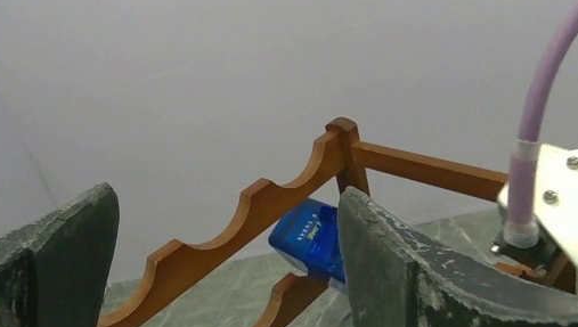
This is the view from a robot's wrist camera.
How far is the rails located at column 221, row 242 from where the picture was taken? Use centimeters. About 38.9 centimeters
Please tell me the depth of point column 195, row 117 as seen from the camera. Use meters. About 0.669 meters
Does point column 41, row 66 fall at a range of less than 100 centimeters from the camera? Yes
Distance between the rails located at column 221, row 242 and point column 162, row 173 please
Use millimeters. About 347 millimeters
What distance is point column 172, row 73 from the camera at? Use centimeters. About 63.9 centimeters
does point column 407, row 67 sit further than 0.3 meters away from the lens Yes
